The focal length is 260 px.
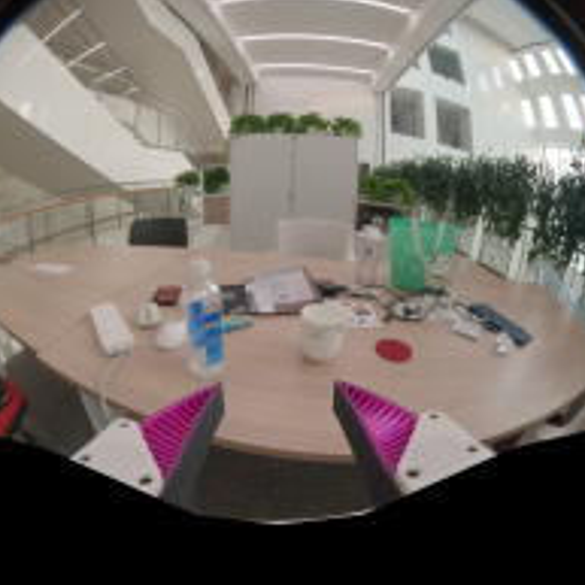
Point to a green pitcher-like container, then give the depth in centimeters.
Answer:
(416, 256), 86.0 centimeters

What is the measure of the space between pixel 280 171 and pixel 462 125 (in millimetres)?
5608

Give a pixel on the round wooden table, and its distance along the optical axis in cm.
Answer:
(259, 395), 41.3 cm

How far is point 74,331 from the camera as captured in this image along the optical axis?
0.496m

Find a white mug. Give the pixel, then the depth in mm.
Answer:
(322, 334), 479 mm

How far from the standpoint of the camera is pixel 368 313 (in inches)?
28.74

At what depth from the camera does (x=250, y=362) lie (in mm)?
498

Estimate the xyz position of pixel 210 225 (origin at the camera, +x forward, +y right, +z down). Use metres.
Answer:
(3.545, -1.155, -0.942)

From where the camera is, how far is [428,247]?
2.715ft

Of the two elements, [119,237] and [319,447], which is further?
[119,237]

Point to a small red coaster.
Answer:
(395, 347)

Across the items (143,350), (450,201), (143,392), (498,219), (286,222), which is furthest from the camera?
(450,201)

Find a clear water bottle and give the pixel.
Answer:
(207, 325)

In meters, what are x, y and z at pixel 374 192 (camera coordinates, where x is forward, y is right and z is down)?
(3.174, 1.081, -1.294)

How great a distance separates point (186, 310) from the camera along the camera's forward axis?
384 mm

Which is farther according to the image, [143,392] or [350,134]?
[350,134]

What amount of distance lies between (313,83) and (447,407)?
26.377 ft

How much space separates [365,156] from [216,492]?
7.355m

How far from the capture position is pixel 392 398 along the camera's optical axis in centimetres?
41.2

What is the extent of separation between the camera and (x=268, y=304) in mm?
733

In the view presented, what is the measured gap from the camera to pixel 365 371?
0.486 meters

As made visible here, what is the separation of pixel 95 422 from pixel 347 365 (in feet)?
1.867
